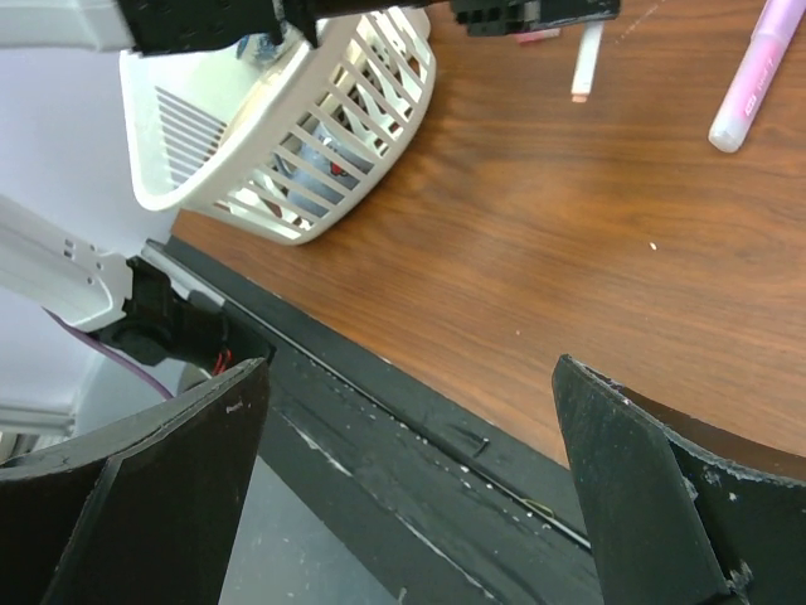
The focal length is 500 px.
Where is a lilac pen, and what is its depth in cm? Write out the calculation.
Location: (778, 19)
Edges: (740, 65), (771, 79)
Size in the image = sqrt((771 - 740)**2 + (79 - 65)**2) = 34 px
Physical size ~ 2.1 cm
Depth = focal length * physical size / size in the image = 500 * 2.1 / 34 = 30.9 cm
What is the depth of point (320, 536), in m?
0.424
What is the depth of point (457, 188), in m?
0.449
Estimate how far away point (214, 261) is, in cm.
65.3
